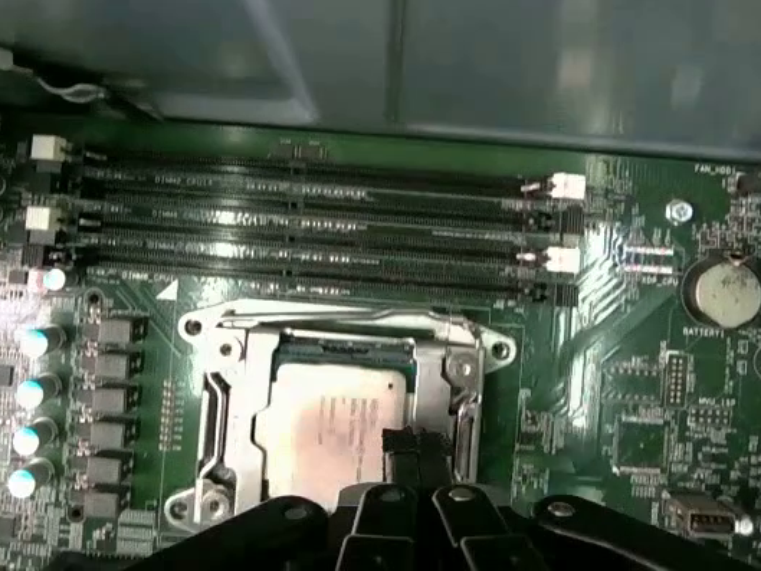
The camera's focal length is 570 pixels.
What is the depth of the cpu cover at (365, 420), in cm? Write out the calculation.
Real size ≈ 8.3 cm
Opposite edges: (201, 412), (480, 426)
Size in the image = sqrt((480 - 201)^2 + (426 - 412)^2) = 279 px
Depth = focal length * real size / size in the image = 570 * 8.3 / 279 = 17.0 cm
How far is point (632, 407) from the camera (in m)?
0.17
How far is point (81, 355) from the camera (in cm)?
17.4
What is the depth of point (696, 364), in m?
0.17
